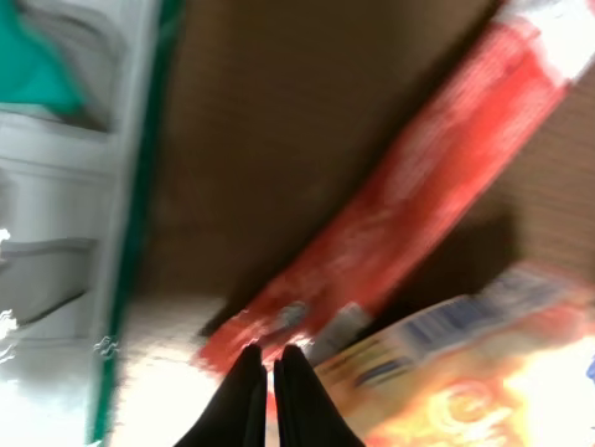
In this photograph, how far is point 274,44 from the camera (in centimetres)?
10.3

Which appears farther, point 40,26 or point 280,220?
point 280,220

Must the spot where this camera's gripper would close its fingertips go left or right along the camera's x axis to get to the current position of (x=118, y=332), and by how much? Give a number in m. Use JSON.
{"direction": "left", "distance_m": 0.038}

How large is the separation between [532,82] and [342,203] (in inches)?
2.34

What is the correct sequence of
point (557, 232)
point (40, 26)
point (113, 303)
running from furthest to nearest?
point (557, 232) > point (113, 303) > point (40, 26)

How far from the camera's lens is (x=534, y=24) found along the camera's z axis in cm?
10.9

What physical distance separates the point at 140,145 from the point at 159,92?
14mm

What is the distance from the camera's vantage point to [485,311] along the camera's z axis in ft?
0.341

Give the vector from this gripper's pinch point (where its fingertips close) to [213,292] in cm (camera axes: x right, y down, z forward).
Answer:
(-1.5, -1.5, 1.5)

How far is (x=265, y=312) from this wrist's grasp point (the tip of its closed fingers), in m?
0.015

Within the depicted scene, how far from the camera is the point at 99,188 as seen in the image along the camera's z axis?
86mm

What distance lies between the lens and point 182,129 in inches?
3.96

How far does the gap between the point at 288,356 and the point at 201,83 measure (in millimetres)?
69

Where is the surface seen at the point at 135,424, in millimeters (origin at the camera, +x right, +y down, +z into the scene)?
(-46, 57, 111)

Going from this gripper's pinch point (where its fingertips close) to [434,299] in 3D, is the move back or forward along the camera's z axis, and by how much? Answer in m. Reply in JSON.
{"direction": "forward", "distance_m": 0.034}

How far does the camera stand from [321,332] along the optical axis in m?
0.106

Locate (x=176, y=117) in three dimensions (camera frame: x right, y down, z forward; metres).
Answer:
(-0.031, -0.027, 0.100)

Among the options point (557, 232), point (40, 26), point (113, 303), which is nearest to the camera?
point (40, 26)

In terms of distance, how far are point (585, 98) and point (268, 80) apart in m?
0.099

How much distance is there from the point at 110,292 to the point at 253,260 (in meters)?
0.038

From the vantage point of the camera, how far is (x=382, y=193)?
10.6 cm

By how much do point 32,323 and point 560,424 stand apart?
123 mm

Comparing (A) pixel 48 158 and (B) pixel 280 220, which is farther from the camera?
(B) pixel 280 220

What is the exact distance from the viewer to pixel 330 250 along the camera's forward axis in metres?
0.105

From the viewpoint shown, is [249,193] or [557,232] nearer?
[249,193]

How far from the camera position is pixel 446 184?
11.0 cm

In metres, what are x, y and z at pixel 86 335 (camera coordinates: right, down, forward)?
(-0.050, 0.026, 0.091)
